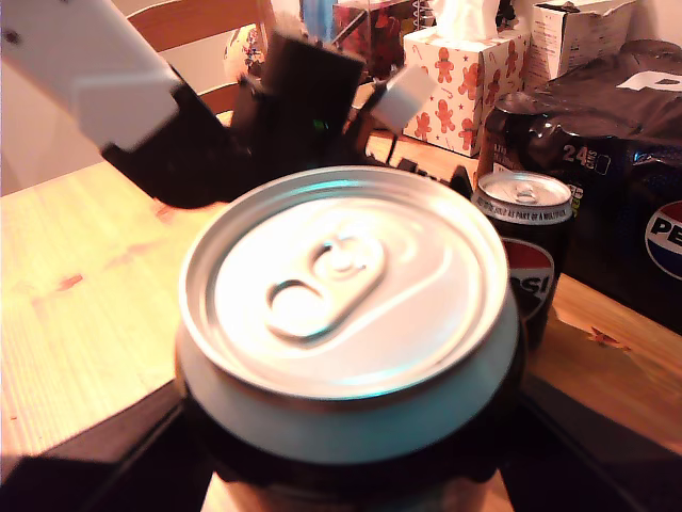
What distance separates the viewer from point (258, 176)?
0.978 feet

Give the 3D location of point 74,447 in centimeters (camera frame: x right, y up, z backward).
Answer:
(-4.6, -3.1, -8.1)

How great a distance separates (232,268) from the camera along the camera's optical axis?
8.2 cm

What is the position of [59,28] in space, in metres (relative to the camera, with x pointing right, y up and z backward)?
(-0.137, 0.109, -0.228)

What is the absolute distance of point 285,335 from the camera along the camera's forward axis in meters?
0.069

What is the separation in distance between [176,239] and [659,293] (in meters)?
0.438

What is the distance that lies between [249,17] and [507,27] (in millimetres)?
479

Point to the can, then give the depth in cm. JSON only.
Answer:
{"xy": [528, 250], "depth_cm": 28.1}

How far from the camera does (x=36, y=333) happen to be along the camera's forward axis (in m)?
0.412

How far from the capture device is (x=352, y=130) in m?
0.304

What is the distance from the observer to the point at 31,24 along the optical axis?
222 millimetres

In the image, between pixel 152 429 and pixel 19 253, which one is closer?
pixel 152 429

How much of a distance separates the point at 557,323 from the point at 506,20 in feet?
1.270

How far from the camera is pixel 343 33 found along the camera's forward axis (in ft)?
2.511

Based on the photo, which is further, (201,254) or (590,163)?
(590,163)

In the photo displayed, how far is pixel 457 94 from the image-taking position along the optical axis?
556 millimetres

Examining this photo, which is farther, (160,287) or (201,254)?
(160,287)

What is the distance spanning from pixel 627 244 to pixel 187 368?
359 mm
